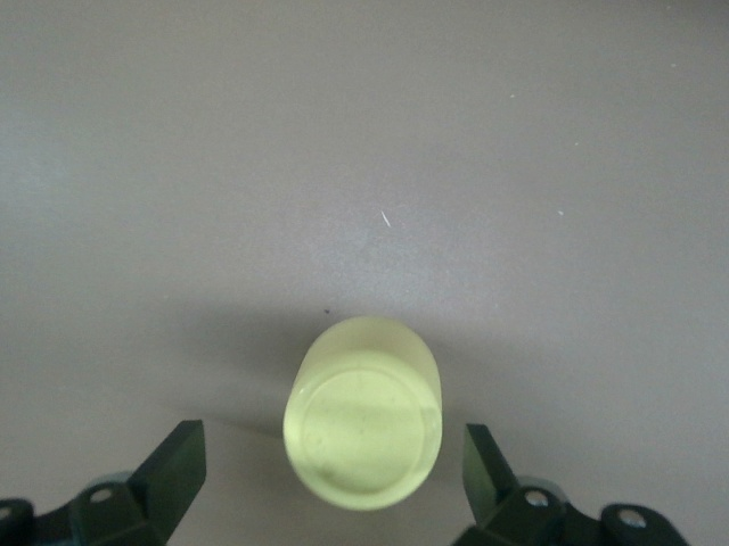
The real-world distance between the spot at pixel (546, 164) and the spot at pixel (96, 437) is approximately 29 cm.
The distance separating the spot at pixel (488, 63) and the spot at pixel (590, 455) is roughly 22 cm.
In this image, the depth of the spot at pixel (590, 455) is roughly 23 cm.
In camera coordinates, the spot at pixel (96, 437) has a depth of 24 cm.
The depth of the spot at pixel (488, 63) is 25 cm.
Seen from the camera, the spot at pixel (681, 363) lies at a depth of 23 cm.
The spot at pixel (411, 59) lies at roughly 25 cm from the camera.
